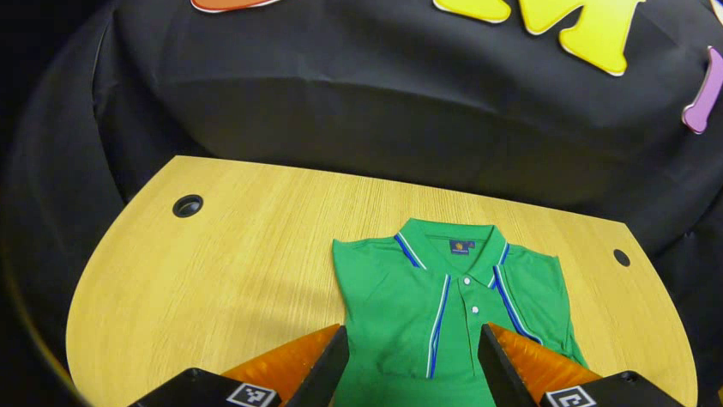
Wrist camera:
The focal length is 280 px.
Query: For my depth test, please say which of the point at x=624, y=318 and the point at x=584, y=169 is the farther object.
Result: the point at x=584, y=169
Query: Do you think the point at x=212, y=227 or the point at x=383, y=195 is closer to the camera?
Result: the point at x=212, y=227
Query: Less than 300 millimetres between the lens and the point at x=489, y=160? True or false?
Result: false
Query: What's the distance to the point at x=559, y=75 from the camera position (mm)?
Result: 298 millimetres
